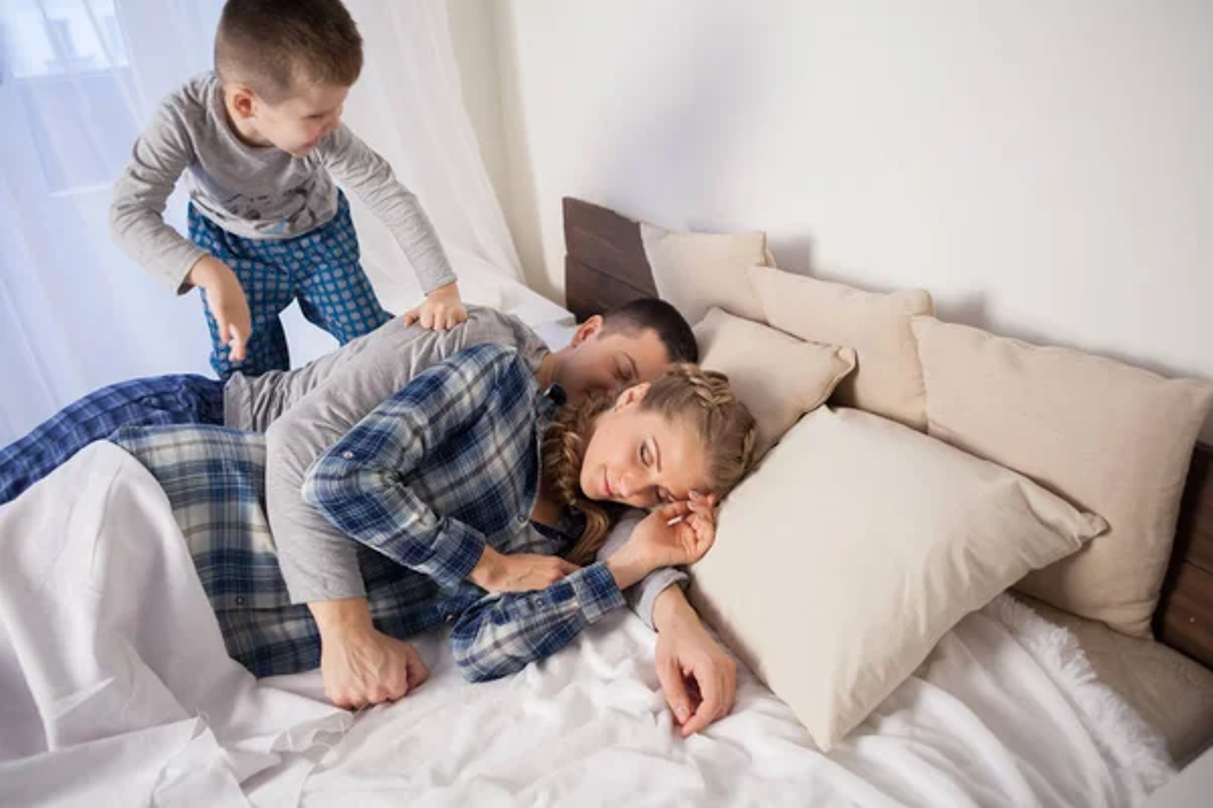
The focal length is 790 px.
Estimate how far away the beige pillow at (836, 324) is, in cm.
134.0
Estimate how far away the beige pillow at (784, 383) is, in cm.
139.1
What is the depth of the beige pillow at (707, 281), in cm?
168.8
